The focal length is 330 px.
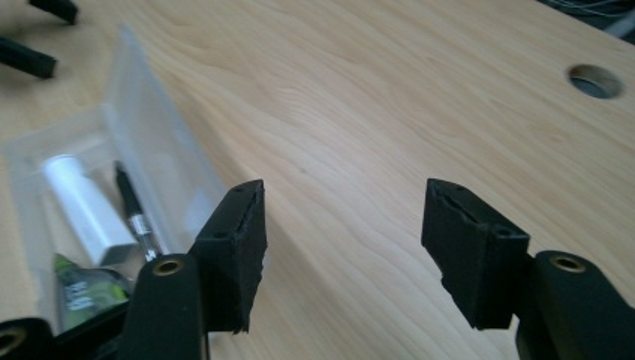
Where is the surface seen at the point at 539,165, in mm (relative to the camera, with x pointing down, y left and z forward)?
(-12, -176, 254)

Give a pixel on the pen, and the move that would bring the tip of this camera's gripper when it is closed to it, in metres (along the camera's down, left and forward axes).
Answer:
[135, 210], offset (0.013, 0.136, 0.115)

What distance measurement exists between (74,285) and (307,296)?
0.139 meters

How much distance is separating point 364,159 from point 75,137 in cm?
23.6

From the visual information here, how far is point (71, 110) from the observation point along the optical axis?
28.0 centimetres

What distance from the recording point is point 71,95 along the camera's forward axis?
28.9 cm

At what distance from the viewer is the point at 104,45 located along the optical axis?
0.326 metres

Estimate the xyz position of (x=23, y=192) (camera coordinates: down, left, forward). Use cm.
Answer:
(0.9, 21.5, 23.6)

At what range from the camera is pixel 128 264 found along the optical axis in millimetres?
209

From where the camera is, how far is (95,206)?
0.706ft

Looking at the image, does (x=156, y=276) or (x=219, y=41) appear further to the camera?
(x=219, y=41)

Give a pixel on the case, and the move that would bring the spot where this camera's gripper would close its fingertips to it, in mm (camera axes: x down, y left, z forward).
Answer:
(113, 188), offset (-3, 159, 127)

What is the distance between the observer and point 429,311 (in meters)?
0.196

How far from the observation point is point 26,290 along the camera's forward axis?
0.201 metres

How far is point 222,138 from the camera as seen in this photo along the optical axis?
264mm

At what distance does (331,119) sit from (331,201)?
0.079 meters

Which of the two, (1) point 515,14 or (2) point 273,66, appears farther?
(1) point 515,14

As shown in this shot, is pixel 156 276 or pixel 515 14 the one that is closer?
pixel 156 276

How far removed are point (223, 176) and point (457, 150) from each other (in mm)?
185
